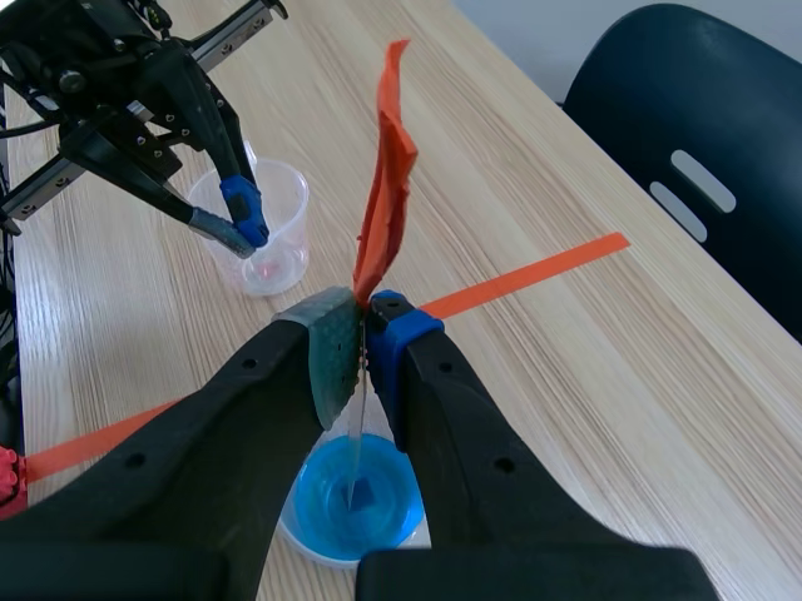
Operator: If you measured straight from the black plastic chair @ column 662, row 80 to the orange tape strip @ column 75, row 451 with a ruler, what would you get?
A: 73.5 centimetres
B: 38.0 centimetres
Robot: A
